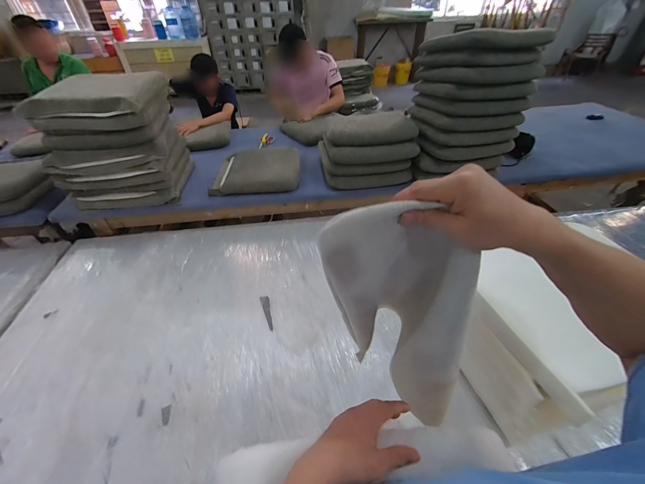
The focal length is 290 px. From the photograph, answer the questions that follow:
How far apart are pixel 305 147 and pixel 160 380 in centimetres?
152.3

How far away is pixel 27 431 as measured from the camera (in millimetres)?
796

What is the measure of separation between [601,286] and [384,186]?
3.957 feet

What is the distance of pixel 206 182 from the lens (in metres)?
1.542

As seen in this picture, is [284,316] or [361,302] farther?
[284,316]

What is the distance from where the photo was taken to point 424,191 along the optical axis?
31.9cm

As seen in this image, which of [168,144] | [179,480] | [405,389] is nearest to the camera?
[405,389]

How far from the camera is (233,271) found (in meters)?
1.239

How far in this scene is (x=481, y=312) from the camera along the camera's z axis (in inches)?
27.77

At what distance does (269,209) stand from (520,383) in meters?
1.242

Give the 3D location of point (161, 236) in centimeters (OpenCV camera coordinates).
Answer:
(-78.2, -2.5, 138.7)

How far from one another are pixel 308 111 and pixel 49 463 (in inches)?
92.46

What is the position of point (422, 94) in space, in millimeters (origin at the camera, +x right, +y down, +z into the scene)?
(525, -769, 1496)

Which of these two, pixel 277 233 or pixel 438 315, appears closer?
pixel 438 315

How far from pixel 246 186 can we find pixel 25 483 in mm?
1201

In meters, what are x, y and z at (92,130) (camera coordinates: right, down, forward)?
(-0.935, -0.452, 1.164)

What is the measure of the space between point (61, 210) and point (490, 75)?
2.021 metres

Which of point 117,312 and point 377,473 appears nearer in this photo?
point 377,473

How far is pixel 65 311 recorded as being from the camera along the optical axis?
1.115 meters

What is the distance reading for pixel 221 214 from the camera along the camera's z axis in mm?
1500

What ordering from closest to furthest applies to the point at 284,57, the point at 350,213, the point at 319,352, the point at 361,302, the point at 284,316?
the point at 350,213 < the point at 361,302 < the point at 319,352 < the point at 284,316 < the point at 284,57

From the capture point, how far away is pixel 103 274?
1.232 m

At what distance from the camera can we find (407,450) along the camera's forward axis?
38.9 centimetres
